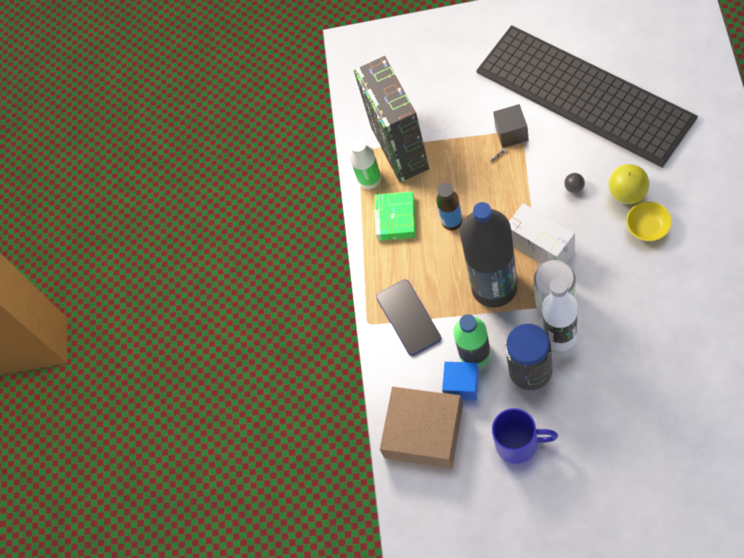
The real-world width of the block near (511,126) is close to 0.06 m.
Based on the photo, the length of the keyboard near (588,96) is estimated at 0.43 m.
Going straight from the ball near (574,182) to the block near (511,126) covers 0.17 m.
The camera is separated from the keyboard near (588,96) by 2.32 m.
